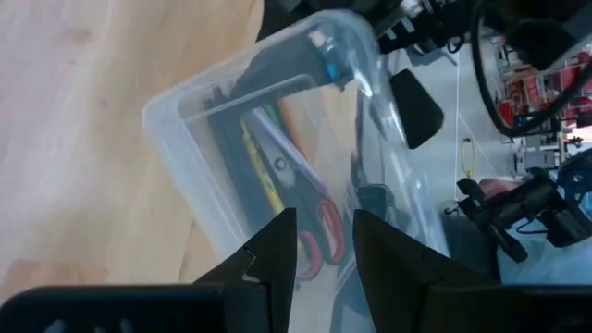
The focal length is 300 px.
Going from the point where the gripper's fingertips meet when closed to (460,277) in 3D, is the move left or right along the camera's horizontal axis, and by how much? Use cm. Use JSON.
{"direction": "right", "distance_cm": 2.2}

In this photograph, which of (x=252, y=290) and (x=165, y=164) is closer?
(x=252, y=290)

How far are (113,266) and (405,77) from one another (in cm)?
20.6

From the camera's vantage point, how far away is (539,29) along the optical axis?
0.491 ft

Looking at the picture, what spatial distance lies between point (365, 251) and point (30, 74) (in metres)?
0.19

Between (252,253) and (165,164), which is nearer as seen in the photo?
(252,253)

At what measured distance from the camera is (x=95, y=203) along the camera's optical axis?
175 mm

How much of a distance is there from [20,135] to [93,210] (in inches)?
2.05

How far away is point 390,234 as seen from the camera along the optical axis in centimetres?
8.3

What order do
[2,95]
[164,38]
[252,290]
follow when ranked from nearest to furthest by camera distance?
[252,290] → [2,95] → [164,38]

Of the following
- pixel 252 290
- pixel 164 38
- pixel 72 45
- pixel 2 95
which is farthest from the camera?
pixel 164 38

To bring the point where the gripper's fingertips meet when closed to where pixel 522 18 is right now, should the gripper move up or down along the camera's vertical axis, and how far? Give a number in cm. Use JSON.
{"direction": "up", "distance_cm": 9.7}

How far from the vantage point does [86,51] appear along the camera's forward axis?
0.18m

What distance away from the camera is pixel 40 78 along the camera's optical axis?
0.16m

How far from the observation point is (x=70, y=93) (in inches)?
6.69

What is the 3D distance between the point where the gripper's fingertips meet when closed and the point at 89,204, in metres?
0.15

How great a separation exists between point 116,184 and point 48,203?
34mm

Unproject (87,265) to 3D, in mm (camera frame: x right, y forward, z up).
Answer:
(-121, 170, -55)

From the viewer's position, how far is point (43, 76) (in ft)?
0.53

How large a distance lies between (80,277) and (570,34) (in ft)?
0.94

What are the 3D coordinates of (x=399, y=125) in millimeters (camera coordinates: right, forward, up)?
(56, 167, 25)

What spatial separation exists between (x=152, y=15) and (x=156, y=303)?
23.0 cm

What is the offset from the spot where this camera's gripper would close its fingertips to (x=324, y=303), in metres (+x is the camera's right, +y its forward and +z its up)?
(0.018, 0.215, -0.127)

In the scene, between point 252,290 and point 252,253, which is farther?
point 252,253

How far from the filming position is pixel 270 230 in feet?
0.28

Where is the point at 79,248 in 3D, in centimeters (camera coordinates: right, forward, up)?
(-12.4, 16.8, -4.4)

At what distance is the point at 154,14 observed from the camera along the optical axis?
21.0 centimetres
